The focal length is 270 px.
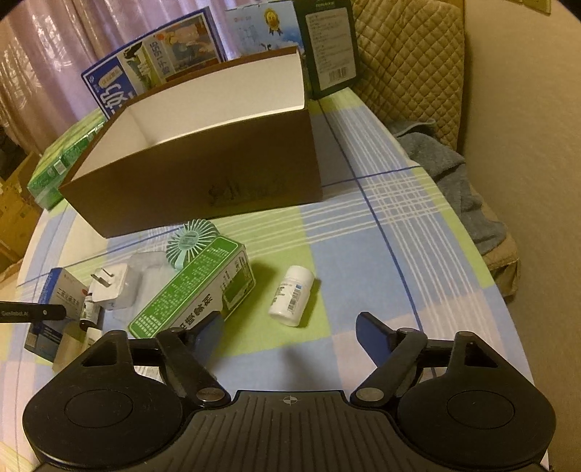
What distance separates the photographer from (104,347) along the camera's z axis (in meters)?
0.070

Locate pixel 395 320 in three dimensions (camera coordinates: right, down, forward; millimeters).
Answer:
(89, 59, 211)

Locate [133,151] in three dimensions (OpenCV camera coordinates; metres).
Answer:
(-0.299, -0.190, 0.432)

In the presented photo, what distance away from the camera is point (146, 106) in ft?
1.337

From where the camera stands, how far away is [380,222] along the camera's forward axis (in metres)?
0.272

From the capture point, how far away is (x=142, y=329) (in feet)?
0.563

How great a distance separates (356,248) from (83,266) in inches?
15.69

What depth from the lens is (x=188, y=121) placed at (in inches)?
17.63

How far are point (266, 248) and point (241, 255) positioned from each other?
0.062 m

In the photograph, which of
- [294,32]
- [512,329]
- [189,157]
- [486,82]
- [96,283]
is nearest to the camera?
[512,329]

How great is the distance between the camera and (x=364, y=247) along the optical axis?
0.259 m

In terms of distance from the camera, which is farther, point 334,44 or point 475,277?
point 334,44

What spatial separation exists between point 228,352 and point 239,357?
0.012 meters

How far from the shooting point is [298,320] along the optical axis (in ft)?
0.718

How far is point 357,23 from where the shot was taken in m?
0.441

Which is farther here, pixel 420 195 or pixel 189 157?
pixel 420 195

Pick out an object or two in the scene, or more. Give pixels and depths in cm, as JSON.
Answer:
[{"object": "open brown carton", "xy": [203, 182], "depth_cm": 27.3}, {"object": "green box", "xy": [196, 294], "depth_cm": 19.2}, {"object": "grey cloth", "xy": [458, 182], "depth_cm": 56.7}, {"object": "white pill bottle", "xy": [291, 296], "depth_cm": 21.8}]

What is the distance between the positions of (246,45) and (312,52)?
0.693 feet
